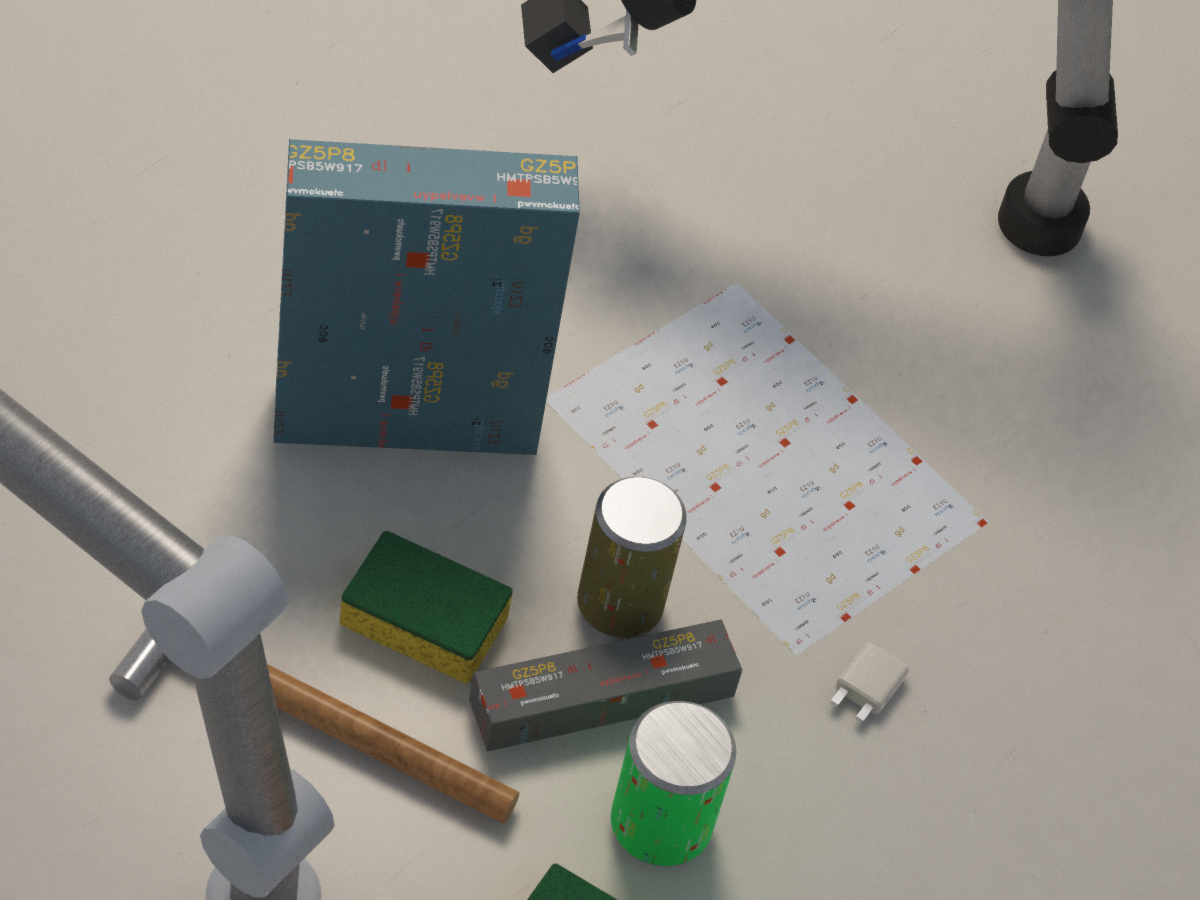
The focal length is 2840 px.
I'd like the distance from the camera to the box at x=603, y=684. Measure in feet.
6.7

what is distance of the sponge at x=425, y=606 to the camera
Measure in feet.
6.8

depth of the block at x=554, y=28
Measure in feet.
7.3

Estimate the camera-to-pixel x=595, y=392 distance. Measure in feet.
7.4

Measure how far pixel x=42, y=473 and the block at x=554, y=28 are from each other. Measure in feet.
2.2

